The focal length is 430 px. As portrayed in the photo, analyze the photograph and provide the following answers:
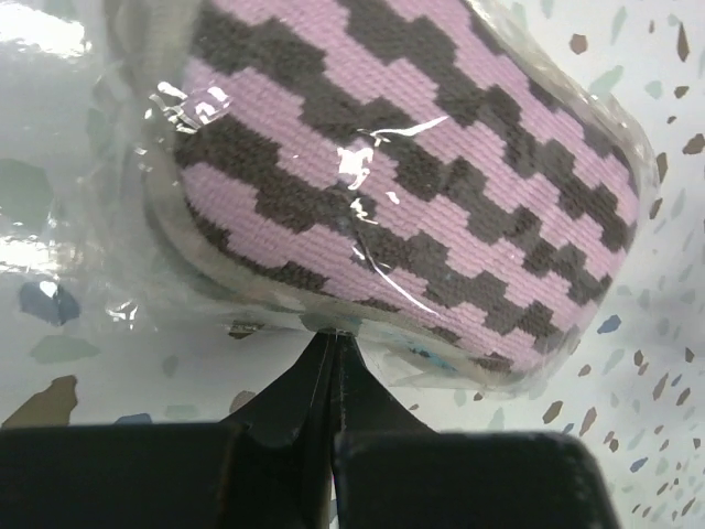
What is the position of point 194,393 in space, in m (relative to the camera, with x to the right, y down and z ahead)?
(-0.058, 0.044, 0.150)

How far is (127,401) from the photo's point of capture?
0.141m

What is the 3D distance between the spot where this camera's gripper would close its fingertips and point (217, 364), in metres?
0.043

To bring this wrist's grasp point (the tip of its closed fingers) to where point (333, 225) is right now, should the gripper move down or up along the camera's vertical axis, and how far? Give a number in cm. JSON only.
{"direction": "up", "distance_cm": 3.3}

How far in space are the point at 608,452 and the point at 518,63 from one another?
28.8cm

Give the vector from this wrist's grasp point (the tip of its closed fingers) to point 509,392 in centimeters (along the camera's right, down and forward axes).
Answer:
(8.7, 4.1, 7.7)

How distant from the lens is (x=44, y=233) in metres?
0.118

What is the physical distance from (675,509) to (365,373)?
1.396 ft

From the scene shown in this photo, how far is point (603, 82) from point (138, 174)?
0.194 meters

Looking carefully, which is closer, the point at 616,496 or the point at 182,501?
the point at 182,501

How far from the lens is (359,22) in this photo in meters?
0.082

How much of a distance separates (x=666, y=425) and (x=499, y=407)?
0.613 feet

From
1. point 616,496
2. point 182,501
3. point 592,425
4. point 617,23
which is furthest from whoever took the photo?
point 616,496

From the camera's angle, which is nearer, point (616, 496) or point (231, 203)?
point (231, 203)

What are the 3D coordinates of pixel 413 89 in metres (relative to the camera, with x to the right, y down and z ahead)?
(0.011, -0.037, 0.090)

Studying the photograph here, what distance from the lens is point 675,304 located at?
273mm

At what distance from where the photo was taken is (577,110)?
11.7 centimetres

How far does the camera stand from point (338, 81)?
0.083m

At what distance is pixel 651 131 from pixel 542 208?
0.491 ft

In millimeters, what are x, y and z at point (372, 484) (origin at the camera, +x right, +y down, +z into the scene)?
(1, 16, 31)

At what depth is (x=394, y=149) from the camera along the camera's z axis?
92mm

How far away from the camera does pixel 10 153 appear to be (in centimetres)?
11.0

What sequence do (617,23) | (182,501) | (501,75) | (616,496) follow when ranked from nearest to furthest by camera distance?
(182,501)
(501,75)
(617,23)
(616,496)

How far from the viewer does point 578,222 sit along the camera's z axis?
0.123 meters

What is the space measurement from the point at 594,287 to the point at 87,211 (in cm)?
15.4

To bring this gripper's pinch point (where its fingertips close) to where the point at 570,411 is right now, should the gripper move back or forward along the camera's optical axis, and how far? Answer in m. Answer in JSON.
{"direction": "forward", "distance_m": 0.107}

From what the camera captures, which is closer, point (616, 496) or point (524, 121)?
point (524, 121)
